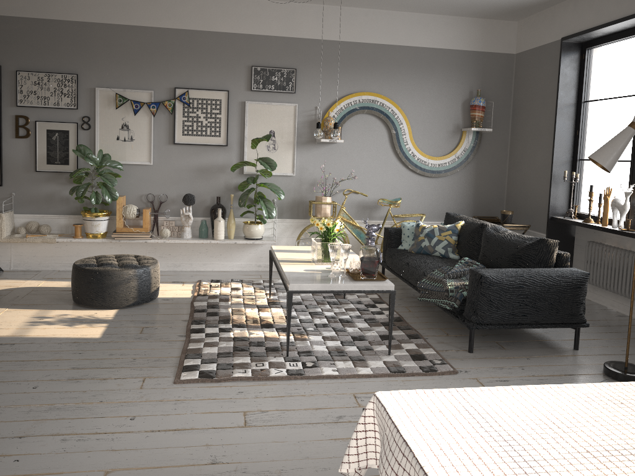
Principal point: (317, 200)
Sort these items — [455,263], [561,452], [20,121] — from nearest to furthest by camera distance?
1. [561,452]
2. [455,263]
3. [20,121]

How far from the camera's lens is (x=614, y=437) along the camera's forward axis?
3.85 feet

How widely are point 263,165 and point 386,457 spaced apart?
474 centimetres

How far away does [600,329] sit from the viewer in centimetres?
453

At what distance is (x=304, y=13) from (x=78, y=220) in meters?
3.34

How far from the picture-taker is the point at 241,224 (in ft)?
20.2

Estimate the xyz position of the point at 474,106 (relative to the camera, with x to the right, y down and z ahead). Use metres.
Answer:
(1.81, -1.08, 6.33)

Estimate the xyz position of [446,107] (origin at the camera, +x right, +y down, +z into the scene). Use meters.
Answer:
(1.52, -1.09, 6.44)

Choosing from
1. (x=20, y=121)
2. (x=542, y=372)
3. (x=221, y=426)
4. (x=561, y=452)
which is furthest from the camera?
(x=20, y=121)

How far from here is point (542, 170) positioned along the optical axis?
5917mm

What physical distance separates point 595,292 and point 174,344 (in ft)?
13.5

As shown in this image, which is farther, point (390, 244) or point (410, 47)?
point (410, 47)

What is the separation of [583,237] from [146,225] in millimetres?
4537

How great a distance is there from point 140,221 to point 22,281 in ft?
4.16

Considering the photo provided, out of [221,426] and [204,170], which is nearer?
[221,426]

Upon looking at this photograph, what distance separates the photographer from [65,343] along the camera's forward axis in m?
3.74

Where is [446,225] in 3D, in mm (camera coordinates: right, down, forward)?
(1269, 243, 5386)

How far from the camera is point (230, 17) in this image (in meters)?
5.94

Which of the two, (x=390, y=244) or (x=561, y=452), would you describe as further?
(x=390, y=244)

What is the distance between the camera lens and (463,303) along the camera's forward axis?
4041mm

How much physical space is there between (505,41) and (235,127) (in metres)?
3.33

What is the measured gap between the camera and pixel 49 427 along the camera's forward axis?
2626 mm

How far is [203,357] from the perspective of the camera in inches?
139
